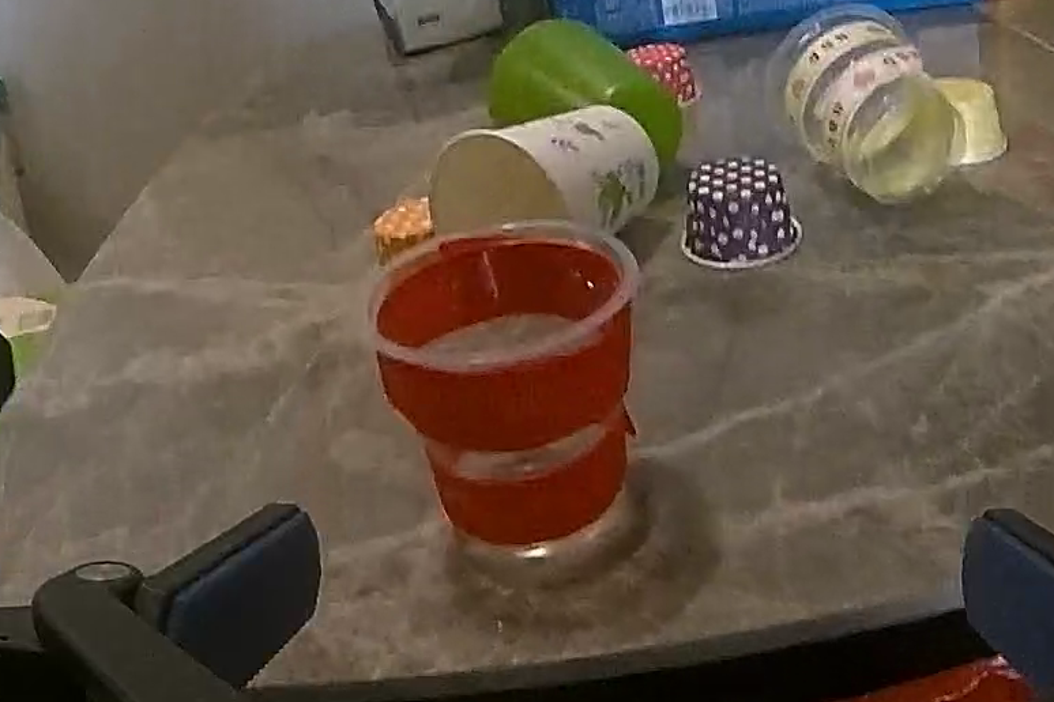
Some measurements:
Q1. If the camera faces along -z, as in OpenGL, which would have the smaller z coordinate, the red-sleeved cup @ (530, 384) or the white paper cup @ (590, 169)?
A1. the white paper cup

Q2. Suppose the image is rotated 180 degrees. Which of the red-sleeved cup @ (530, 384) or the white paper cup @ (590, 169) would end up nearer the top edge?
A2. the red-sleeved cup

